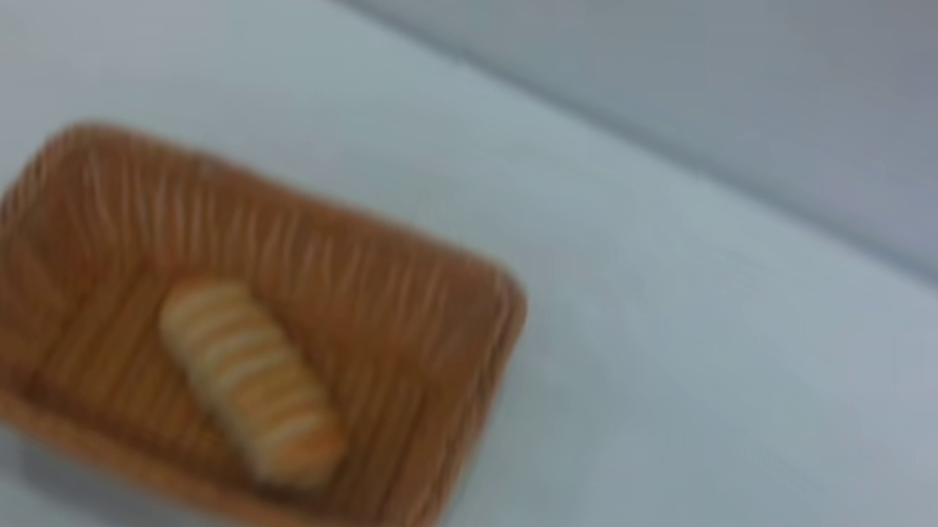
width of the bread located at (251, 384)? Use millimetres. about 61 millimetres
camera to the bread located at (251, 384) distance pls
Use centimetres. about 61.5 centimetres
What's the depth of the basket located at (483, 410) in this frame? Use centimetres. about 58.0 centimetres
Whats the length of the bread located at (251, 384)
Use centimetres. about 14.6 centimetres
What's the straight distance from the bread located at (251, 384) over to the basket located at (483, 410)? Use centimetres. about 12.7 centimetres
